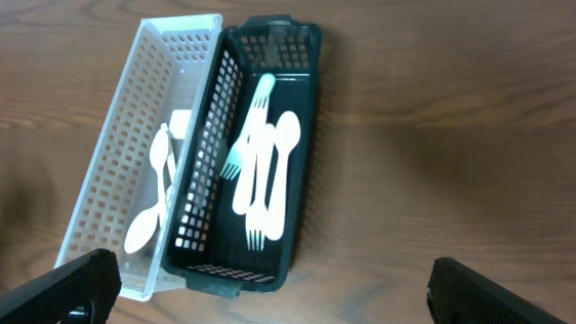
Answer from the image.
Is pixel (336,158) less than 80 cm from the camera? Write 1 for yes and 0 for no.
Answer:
1
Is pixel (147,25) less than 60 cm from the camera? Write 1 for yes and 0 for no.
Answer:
1
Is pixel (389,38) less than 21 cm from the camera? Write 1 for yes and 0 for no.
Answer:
0
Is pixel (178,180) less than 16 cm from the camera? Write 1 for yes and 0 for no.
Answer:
0
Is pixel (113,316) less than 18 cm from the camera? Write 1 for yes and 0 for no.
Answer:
0
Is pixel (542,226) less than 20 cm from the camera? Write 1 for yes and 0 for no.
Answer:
0
